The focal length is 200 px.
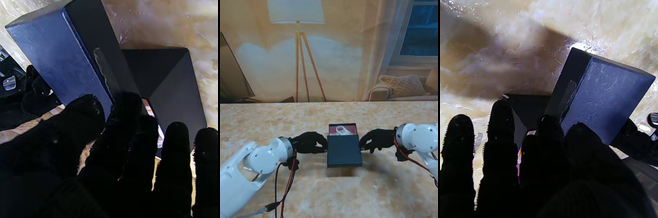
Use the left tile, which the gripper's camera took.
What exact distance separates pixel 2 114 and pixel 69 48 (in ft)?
0.52

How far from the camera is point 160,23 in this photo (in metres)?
0.20

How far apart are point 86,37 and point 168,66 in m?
0.10

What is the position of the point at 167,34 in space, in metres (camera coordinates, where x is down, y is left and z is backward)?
(-0.077, -0.061, -0.202)

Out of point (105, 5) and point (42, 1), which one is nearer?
point (105, 5)

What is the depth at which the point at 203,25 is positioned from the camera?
17.0 cm

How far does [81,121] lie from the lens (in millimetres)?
86

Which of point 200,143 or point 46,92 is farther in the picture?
point 46,92

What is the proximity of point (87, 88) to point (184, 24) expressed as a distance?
0.11m

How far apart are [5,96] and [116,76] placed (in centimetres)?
16.7

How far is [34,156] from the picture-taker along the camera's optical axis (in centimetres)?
6.4

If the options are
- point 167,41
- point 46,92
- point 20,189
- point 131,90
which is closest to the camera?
point 20,189

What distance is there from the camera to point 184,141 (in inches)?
5.15

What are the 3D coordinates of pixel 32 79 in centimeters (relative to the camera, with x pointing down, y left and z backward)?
(-3.9, 10.0, -26.1)

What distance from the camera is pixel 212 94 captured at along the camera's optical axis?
0.726ft

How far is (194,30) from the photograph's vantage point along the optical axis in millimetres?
179

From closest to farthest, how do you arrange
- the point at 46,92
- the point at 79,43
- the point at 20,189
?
the point at 20,189 < the point at 79,43 < the point at 46,92

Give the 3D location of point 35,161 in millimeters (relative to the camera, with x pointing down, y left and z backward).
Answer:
(17, 24, -63)

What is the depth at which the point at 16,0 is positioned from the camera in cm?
38.5

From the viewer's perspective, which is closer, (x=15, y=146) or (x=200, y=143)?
(x=15, y=146)

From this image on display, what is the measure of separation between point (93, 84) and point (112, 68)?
0.062 ft

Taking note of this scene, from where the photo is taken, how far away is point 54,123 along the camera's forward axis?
7.9 cm

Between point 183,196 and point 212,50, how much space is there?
139 millimetres
